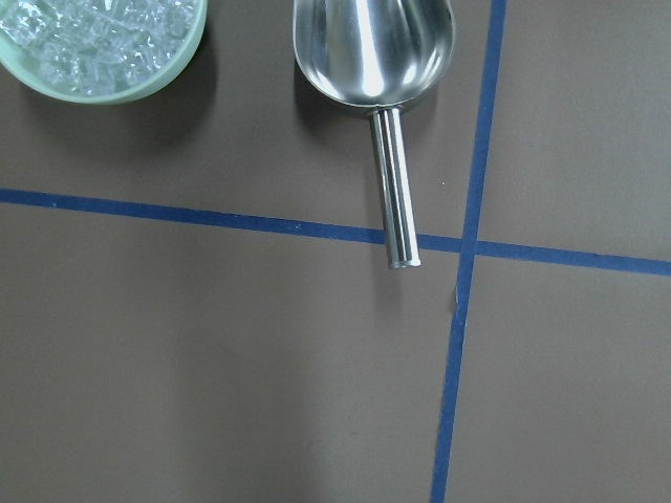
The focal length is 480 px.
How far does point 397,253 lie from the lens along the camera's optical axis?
0.28 m

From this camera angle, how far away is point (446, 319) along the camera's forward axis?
335 mm

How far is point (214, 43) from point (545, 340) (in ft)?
1.00

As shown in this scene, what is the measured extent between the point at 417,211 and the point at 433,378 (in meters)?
0.12

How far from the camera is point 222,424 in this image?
34.0 centimetres

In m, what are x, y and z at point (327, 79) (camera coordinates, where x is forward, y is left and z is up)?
(0.309, 0.006, 0.109)

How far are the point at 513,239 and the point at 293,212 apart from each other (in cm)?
15.2

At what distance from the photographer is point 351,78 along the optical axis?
12.26 inches

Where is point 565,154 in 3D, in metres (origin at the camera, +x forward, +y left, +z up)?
(0.330, -0.156, 0.065)

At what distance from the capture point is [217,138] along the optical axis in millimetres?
334

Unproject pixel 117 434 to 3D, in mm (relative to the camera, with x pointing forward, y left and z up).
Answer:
(341, 154, -130)

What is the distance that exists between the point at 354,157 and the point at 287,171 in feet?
0.15

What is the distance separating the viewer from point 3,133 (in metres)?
0.34

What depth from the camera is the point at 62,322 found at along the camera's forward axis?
340 millimetres

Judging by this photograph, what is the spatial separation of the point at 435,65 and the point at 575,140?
113 millimetres

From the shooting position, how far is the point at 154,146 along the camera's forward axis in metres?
0.34

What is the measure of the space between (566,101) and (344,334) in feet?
0.72

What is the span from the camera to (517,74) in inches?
12.95
